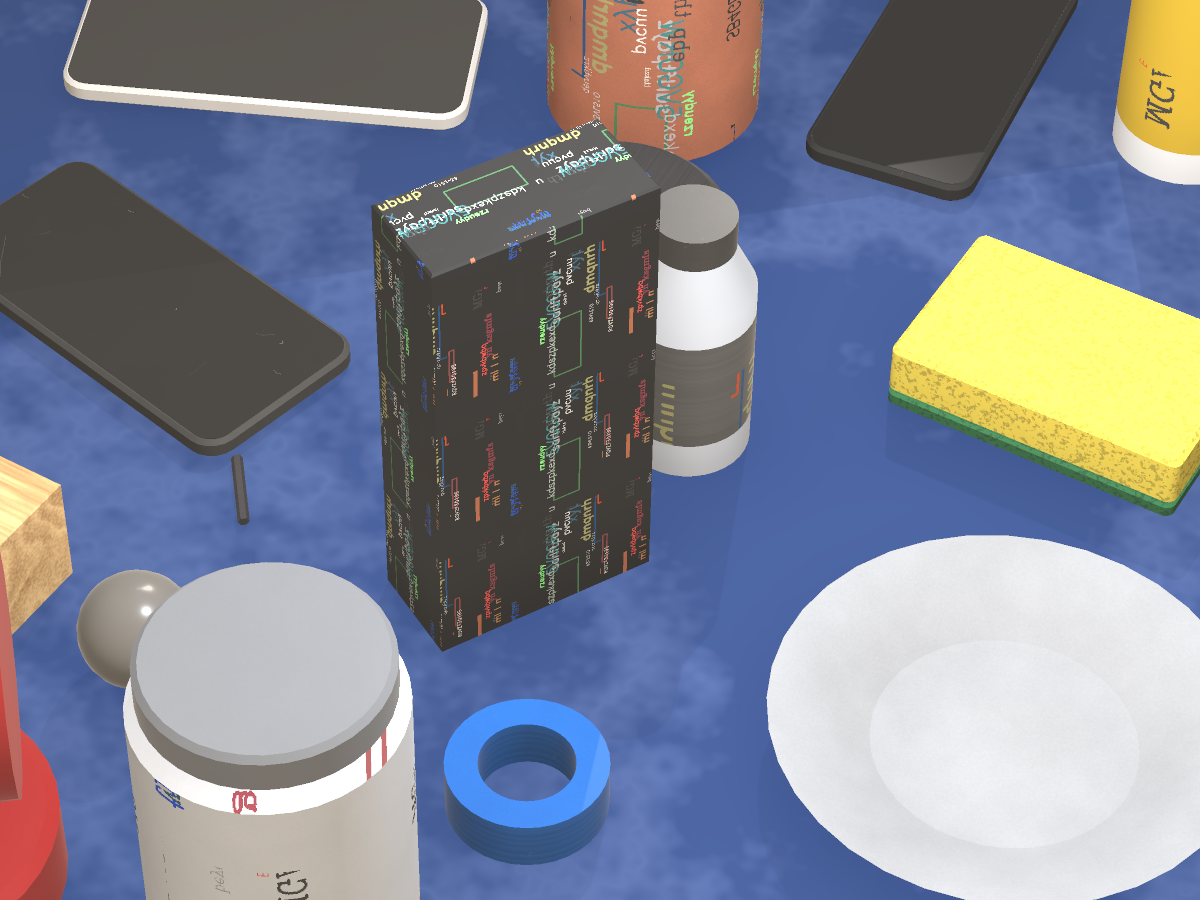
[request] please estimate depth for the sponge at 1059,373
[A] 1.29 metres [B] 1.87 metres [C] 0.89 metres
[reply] A
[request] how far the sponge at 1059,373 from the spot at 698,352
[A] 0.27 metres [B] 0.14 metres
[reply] B
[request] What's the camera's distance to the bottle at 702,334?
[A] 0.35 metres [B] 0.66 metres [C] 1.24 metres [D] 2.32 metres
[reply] C
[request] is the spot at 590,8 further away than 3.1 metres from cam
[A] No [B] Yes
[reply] A
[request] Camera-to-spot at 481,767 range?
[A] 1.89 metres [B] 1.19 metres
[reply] B
